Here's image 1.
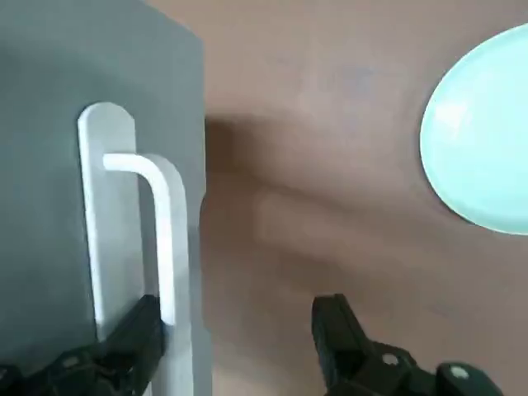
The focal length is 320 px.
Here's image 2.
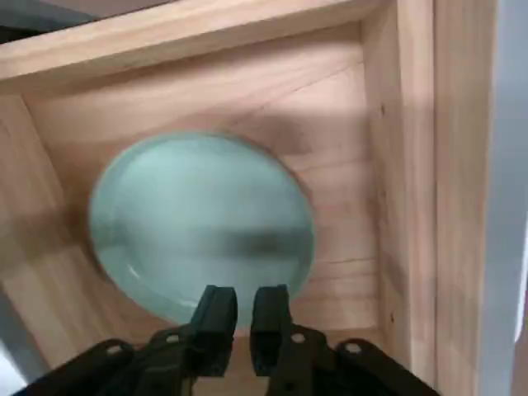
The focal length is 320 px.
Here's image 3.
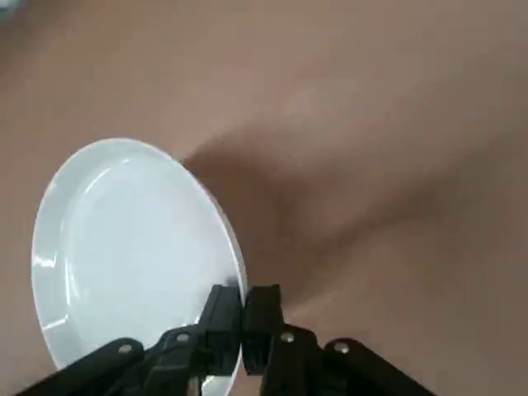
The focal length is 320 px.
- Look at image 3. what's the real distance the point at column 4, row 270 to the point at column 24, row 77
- 23.8 centimetres
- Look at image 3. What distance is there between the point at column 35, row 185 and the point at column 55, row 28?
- 16.5 centimetres
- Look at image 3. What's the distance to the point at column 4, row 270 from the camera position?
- 39.5 centimetres
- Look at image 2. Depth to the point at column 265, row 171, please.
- 23.0 centimetres
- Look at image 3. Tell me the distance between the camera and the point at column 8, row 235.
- 38.1 centimetres
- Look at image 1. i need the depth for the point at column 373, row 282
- 36.2 centimetres
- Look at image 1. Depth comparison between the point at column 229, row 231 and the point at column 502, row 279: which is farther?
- The point at column 229, row 231
